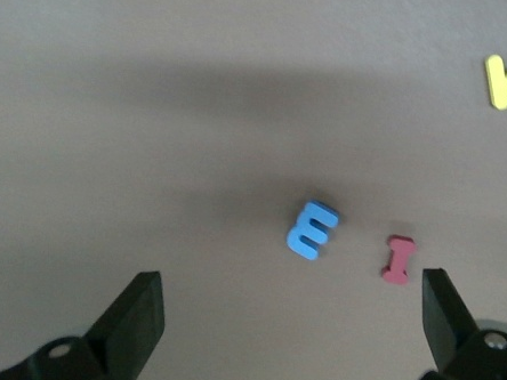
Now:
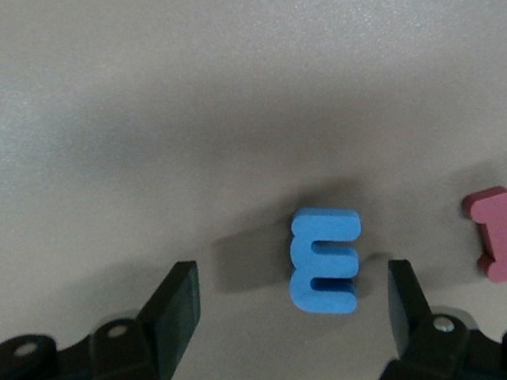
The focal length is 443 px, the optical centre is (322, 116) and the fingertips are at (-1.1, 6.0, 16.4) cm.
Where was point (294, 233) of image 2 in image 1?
[304, 209]
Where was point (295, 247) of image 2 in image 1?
[301, 216]
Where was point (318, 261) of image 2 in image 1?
[308, 228]
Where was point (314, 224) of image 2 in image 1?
[316, 210]
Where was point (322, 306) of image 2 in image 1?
[299, 249]
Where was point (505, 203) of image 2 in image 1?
[409, 247]
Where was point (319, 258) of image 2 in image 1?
[309, 227]
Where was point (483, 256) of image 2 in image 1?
[386, 266]
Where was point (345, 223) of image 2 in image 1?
[330, 217]
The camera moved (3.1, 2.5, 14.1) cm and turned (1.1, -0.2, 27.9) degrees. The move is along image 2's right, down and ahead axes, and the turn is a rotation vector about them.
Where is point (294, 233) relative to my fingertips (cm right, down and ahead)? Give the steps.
In image 1: (304, 209)
Lens distortion: small
Corrected for the turn = (304, 209) rotated by (-1.1, 0.2, -27.9) degrees = (353, 215)
Disparity in x = 353 - 294 = 59 px
Pixels from centre = 353 - 322 = 31 px
Depth = (focal length × move right - pixels from centre × move ahead) / disparity = (443 × 3.1 - 31 × 14.1) / 59 = (1373.3 - 437.1) / 59 = 936.2 / 59 = 15.9 cm
Right of the camera = (x - centre x) × depth / focal length = (294 - 322) × 15.9 / 443 = -1.0 cm
Down from the camera = (y - centre y) × depth / focal length = (233 - 116) × 15.9 / 443 = 4.2 cm
Offset = (right, down, depth) - fingertips = (-1.0, 4.2, 15.9) - (-1.1, 6.0, 16.4) = (0.1, -1.8, -0.5) cm
Between the fingers? no
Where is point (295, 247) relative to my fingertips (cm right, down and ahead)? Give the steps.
In image 1: (301, 216)
Lens distortion: small
Corrected for the turn = (301, 216) rotated by (-1.1, 0.2, -27.9) degrees = (354, 222)
Disparity in x = 354 - 295 = 59 px
Pixels from centre = 354 - 322 = 32 px
Depth = (focal length × move right - pixels from centre × move ahead) / disparity = (443 × 3.1 - 32 × 14.1) / 59 = (1373.3 - 451.2) / 59 = 922.1 / 59 = 15.6 cm
Right of the camera = (x - centre x) × depth / focal length = (295 - 322) × 15.6 / 443 = -1.0 cm
Down from the camera = (y - centre y) × depth / focal length = (247 - 116) × 15.6 / 443 = 4.6 cm
Offset = (right, down, depth) - fingertips = (-1.0, 4.6, 15.6) - (-1.1, 6.0, 16.4) = (0.1, -1.4, -0.8) cm
Between the fingers? maybe
